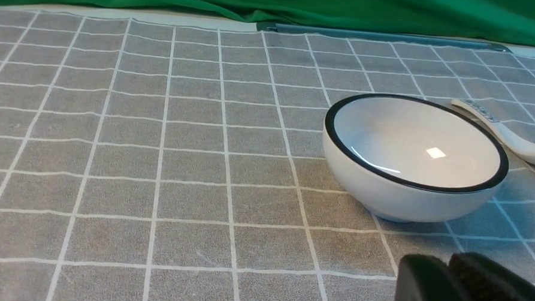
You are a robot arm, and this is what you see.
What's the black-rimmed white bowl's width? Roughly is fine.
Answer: 11 centimeters.
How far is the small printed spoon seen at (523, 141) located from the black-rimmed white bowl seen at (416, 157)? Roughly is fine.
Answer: 14 centimeters.
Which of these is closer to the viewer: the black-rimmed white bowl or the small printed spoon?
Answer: The black-rimmed white bowl.
